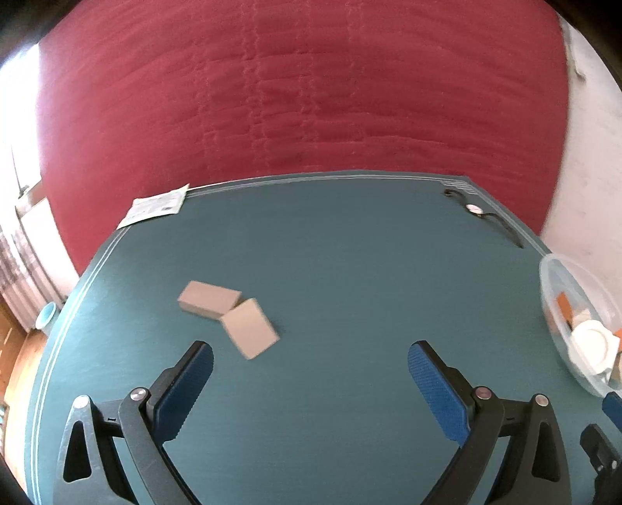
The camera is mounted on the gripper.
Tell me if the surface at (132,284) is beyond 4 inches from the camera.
yes
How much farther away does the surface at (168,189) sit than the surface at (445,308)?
about 9.3 inches
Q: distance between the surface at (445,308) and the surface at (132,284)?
about 13.6 inches
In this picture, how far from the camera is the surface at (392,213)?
about 12.9 inches
